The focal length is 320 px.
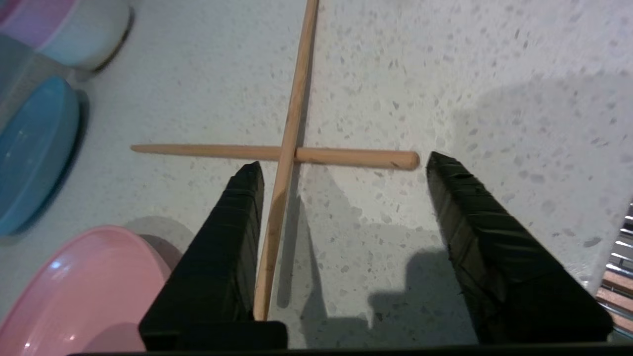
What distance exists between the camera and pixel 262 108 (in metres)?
0.209

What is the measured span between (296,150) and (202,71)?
14.5 centimetres

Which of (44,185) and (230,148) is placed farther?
(44,185)

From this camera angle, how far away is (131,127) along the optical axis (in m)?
0.303

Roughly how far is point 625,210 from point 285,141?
14.0 cm

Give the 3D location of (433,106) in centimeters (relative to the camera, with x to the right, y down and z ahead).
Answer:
(5.4, -3.4, 14.4)

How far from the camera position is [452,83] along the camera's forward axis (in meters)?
0.143

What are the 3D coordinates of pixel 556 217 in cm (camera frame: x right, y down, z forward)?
(8.4, 1.2, 11.0)

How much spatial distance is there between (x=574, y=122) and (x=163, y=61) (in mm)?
328

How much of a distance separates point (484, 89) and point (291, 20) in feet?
0.476

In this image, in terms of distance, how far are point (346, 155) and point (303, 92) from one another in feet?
0.183

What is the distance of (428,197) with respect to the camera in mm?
133

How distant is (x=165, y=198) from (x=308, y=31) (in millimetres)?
152

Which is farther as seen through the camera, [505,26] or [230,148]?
[230,148]

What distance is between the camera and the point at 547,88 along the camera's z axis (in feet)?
0.406

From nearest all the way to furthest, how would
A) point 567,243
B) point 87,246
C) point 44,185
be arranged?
1. point 567,243
2. point 87,246
3. point 44,185

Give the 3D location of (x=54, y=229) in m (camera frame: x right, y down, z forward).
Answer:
(-0.261, 0.048, 0.320)

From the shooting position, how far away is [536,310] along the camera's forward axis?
0.068 meters

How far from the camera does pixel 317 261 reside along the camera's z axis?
15.1 centimetres

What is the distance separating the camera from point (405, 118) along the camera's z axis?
150 mm

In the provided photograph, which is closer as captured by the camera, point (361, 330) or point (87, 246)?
point (361, 330)

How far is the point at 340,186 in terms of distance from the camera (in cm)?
15.6

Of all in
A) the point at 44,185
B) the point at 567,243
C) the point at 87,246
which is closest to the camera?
the point at 567,243
